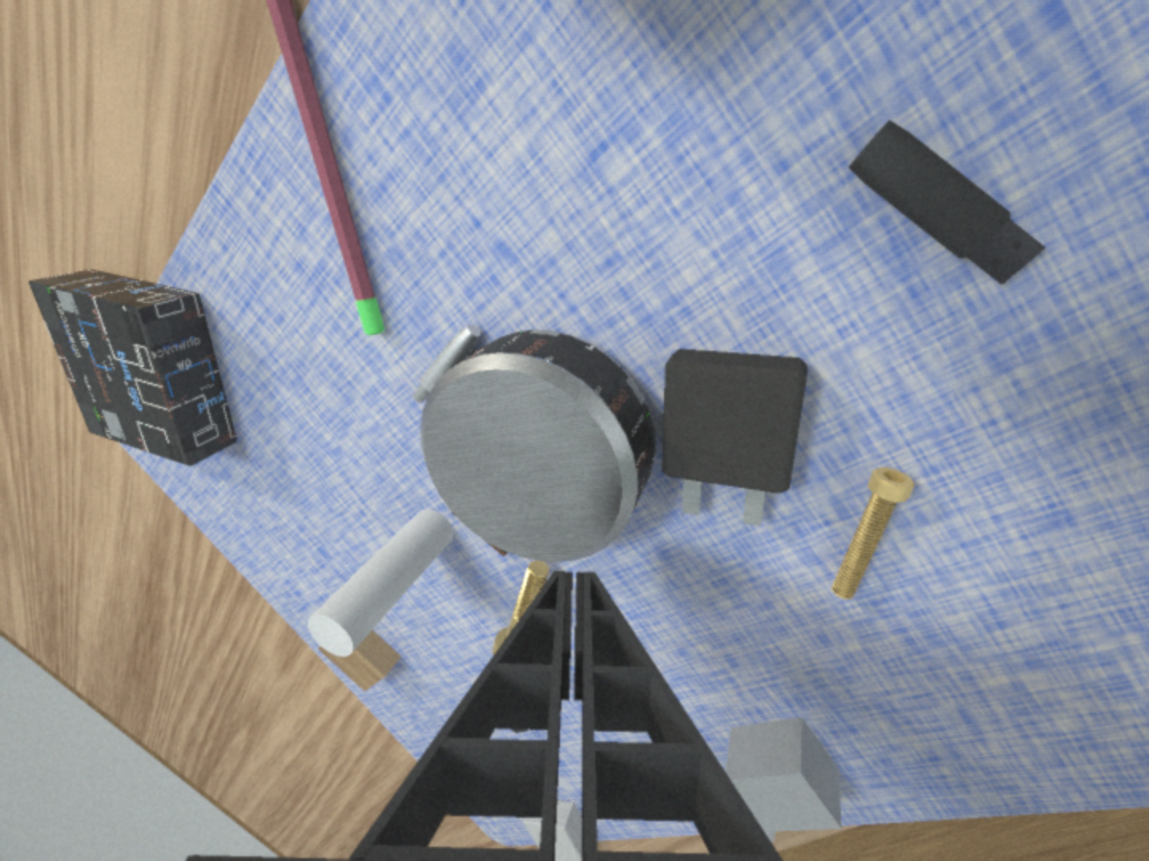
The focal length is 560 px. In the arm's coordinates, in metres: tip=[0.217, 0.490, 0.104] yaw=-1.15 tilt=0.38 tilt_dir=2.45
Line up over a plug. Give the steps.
Plug: pixel (449, 357)
Where the gripper would land: (596, 549)
Offset right in the picture ≈ -0.071 m
Offset up in the picture ≈ 0.055 m
Picture right, in the arm's axes = (cos(yaw), sin(yaw)) = (cos(-1.15), sin(-1.15)) = (0.408, -0.913)
Picture up, in the arm's axes = (-sin(yaw), cos(yaw)) = (0.913, 0.408)
Move = offset right × picture right + offset up × picture up = -0.071 × (0.408, -0.913) + 0.055 × (0.913, 0.408) = (0.021, 0.087) m
Target = tip + move = (0.217, 0.490) + (0.021, 0.087) = (0.238, 0.577) m
Length of the move = √(0.021² + 0.087²) = 0.089 m
Lined up before moving (within 0.02 m)? 0.089 ≥ 0.02, so no
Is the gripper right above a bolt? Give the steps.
Bolt: pixel (525, 597)
Where the gripper would land: (596, 549)
Offset right in the picture ≈ -0.038 m
Offset up in the picture ≈ -0.055 m
Picture right, in the arm's axes = (cos(yaw), sin(yaw)) = (cos(-1.15), sin(-1.15)) = (0.408, -0.913)
Picture up, in the arm's axes = (-sin(yaw), cos(yaw)) = (0.913, 0.408)
Move = offset right × picture right + offset up × picture up = -0.038 × (0.408, -0.913) + (-0.055) × (0.913, 0.408) = (-0.066, 0.012) m
Target = tip + move = (0.217, 0.490) + (-0.066, 0.012) = (0.151, 0.502) m
Length of the move = √((-0.066)² + 0.012²) = 0.067 m
Lined up (within 0.02 m)? 0.067 ≥ 0.02, so no
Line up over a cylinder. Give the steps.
Cylinder: pixel (380, 584)
Where the gripper would land: (596, 549)
Offset right in the picture ≈ -0.087 m
Offset up in the picture ≈ -0.033 m
Picture right, in the arm's axes = (cos(yaw), sin(yaw)) = (cos(-1.15), sin(-1.15)) = (0.408, -0.913)
Picture up, in the arm's axes = (-sin(yaw), cos(yaw)) = (0.913, 0.408)
Move = offset right × picture right + offset up × picture up = -0.087 × (0.408, -0.913) + (-0.033) × (0.913, 0.408) = (-0.066, 0.066) m
Target = tip + move = (0.217, 0.490) + (-0.066, 0.066) = (0.151, 0.556) m
Length of the move = √((-0.066)² + 0.066²) = 0.093 m
Lined up before moving (within 0.02 m)? 0.093 ≥ 0.02, so no
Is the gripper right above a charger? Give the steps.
Charger: pixel (731, 423)
Where the gripper would land: (596, 549)
Offset right in the picture ≈ 0.039 m
Offset up in the picture ≈ 0.052 m
Picture right, in the arm's axes = (cos(yaw), sin(yaw)) = (cos(-1.15), sin(-1.15)) = (0.408, -0.913)
Picture up, in the arm's axes = (-sin(yaw), cos(yaw)) = (0.913, 0.408)
Move = offset right × picture right + offset up × picture up = 0.039 × (0.408, -0.913) + 0.052 × (0.913, 0.408) = (0.063, -0.014) m
Target = tip + move = (0.217, 0.490) + (0.063, -0.014) = (0.280, 0.476) m
Length of the move = √(0.063² + (-0.014)²) = 0.065 m
Lined up (within 0.02 m)? 0.065 ≥ 0.02, so no
